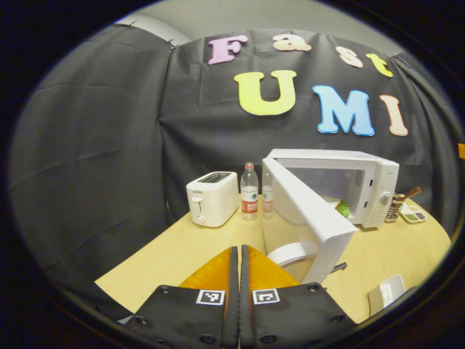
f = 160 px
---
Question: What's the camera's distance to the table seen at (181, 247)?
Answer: approximately 41.9cm

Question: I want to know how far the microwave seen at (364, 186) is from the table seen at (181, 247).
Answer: approximately 61.4cm

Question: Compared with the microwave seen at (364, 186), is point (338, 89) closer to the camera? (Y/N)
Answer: N

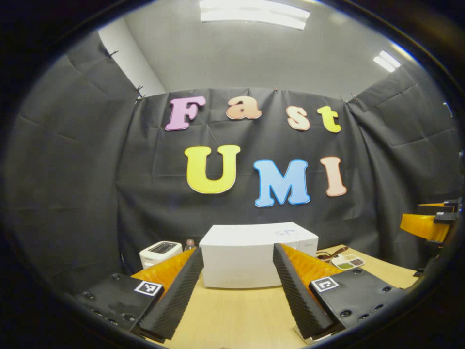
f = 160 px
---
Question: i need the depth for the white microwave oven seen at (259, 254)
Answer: approximately 47.3cm

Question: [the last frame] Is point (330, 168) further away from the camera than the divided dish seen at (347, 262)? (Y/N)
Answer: Y

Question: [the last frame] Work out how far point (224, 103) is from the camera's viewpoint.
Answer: approximately 113.2cm

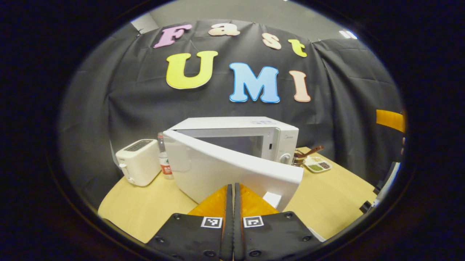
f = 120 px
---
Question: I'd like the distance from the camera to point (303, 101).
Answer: approximately 76.9cm

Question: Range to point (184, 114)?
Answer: approximately 66.4cm

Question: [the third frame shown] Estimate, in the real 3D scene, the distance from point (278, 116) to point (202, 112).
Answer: approximately 50.9cm

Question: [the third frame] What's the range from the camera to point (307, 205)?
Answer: approximately 27.2cm

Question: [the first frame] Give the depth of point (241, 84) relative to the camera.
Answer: approximately 74.6cm

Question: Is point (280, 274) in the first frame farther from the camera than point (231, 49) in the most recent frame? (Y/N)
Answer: N

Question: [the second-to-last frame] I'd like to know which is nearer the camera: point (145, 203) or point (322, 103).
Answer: point (145, 203)

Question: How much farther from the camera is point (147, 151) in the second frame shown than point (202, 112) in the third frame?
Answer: 29.1cm

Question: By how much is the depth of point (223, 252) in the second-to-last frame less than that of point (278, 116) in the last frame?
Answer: 28.7cm

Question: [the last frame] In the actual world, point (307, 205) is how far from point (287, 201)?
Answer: approximately 32.3cm

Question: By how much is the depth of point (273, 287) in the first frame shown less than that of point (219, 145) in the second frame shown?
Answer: 93.6cm

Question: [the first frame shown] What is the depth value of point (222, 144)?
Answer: approximately 82.6cm

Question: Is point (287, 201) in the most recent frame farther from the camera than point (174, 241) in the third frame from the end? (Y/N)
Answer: N

